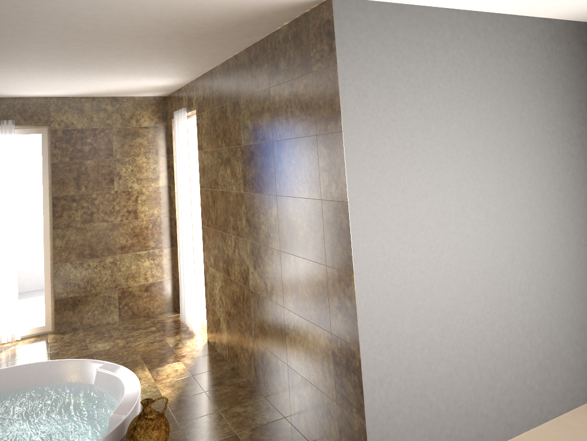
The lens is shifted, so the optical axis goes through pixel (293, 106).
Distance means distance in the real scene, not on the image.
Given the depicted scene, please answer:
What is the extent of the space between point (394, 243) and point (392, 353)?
0.54 m

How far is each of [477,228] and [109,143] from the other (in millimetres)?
4196

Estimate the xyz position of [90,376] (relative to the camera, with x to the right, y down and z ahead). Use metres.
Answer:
(-1.54, 2.06, 3.78)

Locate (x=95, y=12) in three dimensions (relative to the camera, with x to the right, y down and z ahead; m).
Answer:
(-1.04, -0.49, 2.60)

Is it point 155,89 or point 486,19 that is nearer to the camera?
point 486,19

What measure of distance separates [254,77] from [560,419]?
287 centimetres

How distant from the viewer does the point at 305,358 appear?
295 centimetres

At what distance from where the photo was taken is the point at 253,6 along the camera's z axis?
2695 millimetres

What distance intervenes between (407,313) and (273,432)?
1.26 meters

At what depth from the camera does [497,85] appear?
10.2 feet

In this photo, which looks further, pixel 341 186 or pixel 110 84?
pixel 110 84

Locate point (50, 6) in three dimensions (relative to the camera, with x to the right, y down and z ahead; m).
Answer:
(-1.20, -0.50, 2.46)

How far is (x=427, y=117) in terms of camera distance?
282cm

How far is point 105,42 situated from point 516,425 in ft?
11.1

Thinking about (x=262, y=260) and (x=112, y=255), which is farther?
(x=112, y=255)

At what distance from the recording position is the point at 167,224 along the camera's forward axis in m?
5.82

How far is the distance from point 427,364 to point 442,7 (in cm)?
199

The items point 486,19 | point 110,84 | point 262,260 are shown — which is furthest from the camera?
point 110,84

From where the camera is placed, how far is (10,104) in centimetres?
523

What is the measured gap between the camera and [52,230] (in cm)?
532

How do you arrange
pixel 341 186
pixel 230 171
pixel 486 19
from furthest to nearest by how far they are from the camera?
pixel 230 171 → pixel 486 19 → pixel 341 186

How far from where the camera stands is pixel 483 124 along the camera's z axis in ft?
9.89

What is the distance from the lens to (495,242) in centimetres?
294
